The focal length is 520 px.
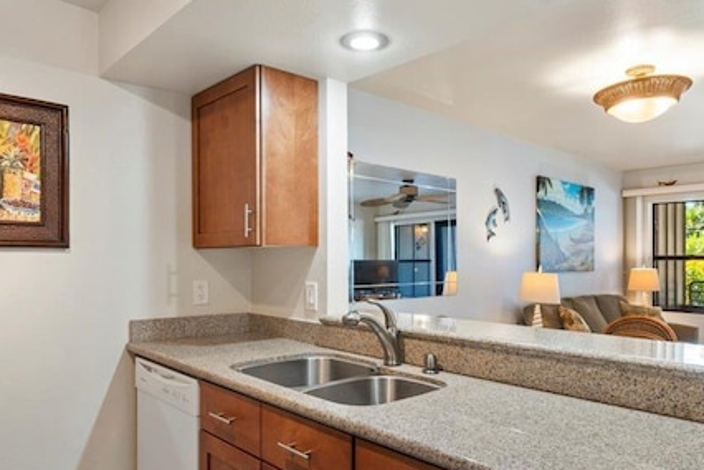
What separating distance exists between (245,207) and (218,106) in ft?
1.76

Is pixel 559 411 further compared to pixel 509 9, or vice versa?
pixel 509 9

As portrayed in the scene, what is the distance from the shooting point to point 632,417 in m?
1.23

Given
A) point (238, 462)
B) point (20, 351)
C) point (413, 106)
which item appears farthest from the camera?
point (413, 106)

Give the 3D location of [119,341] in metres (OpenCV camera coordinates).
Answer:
(-1.04, 0.48, 2.32)

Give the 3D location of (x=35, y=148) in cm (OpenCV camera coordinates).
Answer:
(-126, -34, 213)

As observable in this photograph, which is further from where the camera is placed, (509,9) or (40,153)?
(40,153)

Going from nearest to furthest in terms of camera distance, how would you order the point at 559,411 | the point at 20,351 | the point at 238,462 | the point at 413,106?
the point at 559,411
the point at 238,462
the point at 20,351
the point at 413,106

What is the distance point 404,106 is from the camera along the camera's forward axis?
3.52m

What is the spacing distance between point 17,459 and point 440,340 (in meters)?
1.74

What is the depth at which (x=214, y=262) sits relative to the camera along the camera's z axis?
2632 millimetres

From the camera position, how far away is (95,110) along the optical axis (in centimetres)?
230

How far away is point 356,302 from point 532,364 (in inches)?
59.2

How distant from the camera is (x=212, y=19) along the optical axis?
5.89ft

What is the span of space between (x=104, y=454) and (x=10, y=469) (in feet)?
1.14

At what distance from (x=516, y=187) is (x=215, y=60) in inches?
119

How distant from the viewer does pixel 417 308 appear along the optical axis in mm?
3389

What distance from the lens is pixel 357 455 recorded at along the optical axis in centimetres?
123

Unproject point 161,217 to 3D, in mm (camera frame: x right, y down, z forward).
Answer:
(-893, -77, 2468)

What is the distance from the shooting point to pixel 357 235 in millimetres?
3054

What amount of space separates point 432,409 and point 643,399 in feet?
1.76

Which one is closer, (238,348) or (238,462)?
(238,462)

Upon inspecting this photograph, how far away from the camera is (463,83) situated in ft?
10.1
